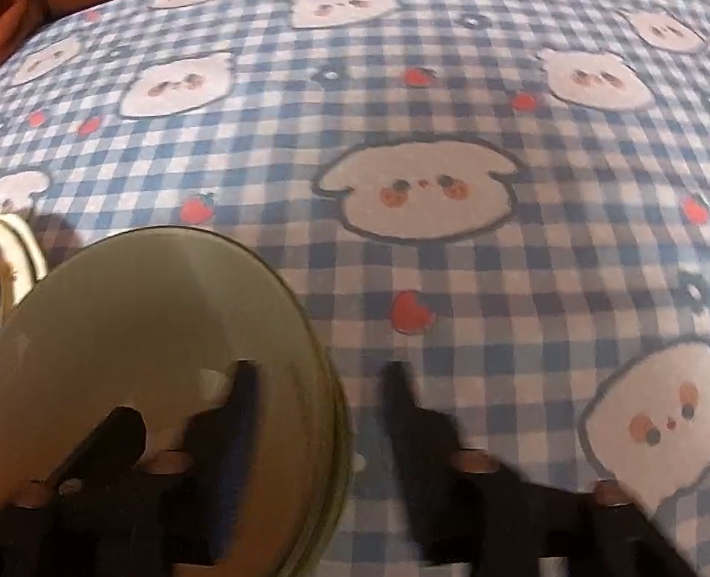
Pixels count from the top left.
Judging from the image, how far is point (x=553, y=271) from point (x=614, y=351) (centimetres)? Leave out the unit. 5.4
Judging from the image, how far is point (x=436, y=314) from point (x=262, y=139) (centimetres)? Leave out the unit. 16.2
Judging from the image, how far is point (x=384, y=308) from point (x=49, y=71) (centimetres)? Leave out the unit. 43.7
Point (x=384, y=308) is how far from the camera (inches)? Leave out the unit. 9.0
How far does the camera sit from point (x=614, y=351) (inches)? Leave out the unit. 8.2
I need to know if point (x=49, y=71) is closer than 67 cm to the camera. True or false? true
